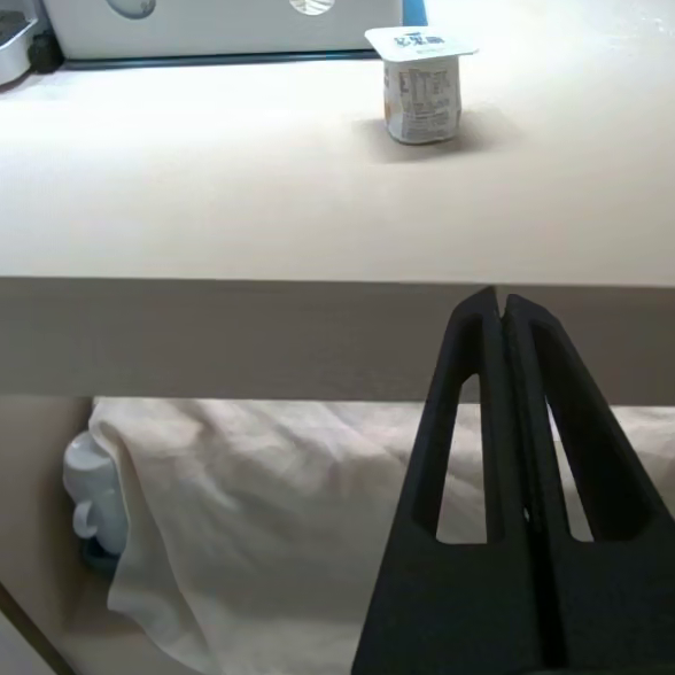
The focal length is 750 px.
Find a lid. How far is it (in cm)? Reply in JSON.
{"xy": [403, 43], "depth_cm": 47.8}
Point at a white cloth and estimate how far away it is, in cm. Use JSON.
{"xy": [260, 479], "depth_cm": 72.9}
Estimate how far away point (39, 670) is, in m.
0.75
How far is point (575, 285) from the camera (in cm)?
39.2
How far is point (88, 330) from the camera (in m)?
0.43
